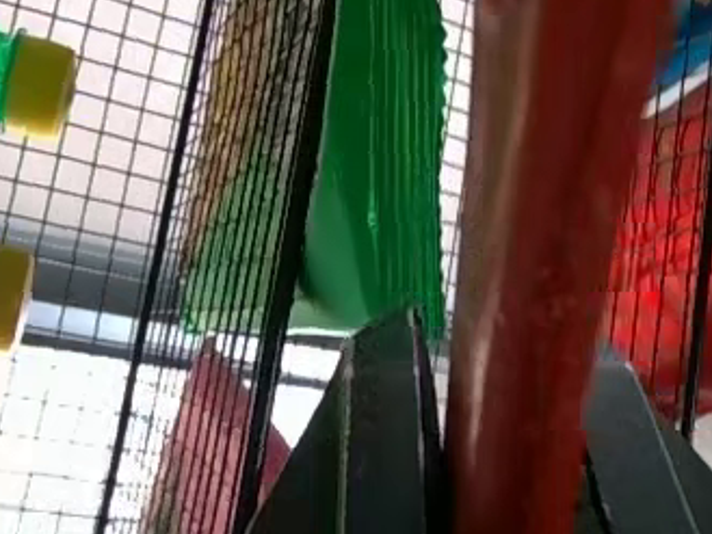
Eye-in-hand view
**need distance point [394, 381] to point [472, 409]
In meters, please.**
Approx. 0.021 meters.

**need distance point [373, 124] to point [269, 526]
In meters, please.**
Approx. 0.078 meters.

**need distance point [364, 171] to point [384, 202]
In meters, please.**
Approx. 0.006 meters.

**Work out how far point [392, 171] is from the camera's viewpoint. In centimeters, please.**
Approx. 13.0 centimeters.

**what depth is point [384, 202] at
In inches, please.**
Approx. 5.1 inches.

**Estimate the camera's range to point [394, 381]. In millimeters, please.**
Approx. 78 millimeters.

